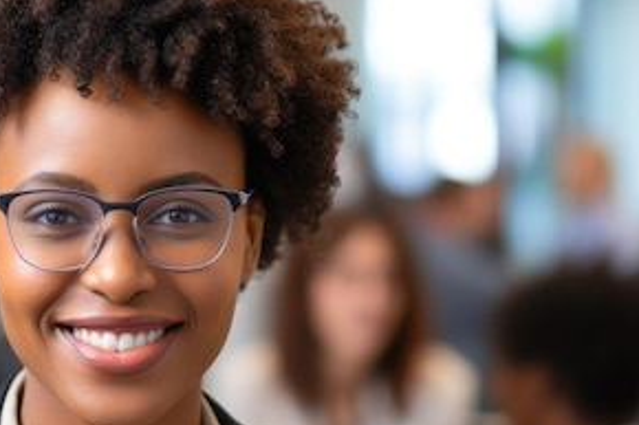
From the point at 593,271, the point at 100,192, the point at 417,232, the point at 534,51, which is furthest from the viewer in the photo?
the point at 534,51

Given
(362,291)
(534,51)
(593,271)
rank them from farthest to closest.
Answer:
(534,51) → (362,291) → (593,271)

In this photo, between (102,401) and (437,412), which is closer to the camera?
(102,401)

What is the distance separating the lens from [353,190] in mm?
7371

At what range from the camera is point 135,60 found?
121cm

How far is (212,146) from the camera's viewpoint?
4.09 feet

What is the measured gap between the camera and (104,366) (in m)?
1.21

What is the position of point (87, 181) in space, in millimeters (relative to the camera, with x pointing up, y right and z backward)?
(22, -164, -1206)

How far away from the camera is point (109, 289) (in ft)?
3.91

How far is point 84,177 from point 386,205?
116 inches

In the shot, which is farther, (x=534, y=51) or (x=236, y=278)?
(x=534, y=51)

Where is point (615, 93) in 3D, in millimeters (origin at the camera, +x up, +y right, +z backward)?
(690, 1720, -10165)

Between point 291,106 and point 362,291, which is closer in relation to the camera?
point 291,106

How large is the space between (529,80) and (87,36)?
30.2ft

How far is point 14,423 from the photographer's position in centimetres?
131

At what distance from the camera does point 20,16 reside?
1245mm

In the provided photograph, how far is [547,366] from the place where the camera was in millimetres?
2650

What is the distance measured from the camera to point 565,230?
9.62m

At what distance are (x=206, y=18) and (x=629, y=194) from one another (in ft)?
29.7

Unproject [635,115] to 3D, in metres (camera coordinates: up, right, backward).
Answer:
(0.56, 1.82, -10.07)

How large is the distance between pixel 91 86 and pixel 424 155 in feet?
31.3

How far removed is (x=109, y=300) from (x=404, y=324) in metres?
2.58

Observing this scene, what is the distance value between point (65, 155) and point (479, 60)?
9327 millimetres
